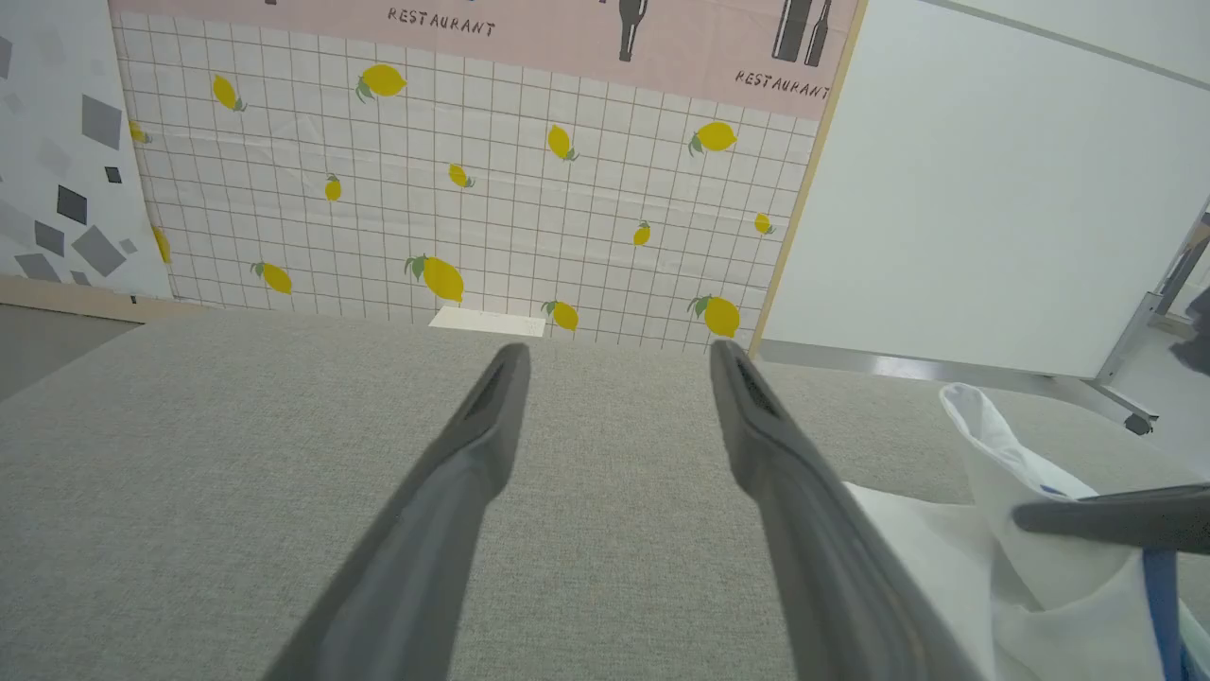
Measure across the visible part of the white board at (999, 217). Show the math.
True size ≈ 79.5 cm
Edge pixels: (954, 360), (1057, 42)
Size in the image = √((1057 − 954)² + (360 − 42)²) = 334 px
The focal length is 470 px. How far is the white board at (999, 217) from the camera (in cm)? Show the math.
Depth = focal length × true size ÷ size in the image = 470 × 79.5 ÷ 334 = 111.9 cm
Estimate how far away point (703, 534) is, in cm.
26.0
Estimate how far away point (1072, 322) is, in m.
1.25
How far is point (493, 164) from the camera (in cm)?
87.9
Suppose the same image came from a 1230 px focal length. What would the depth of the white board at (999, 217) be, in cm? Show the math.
Depth = focal length × true size ÷ size in the image = 1230 × 79.5 ÷ 334 = 292.8 cm
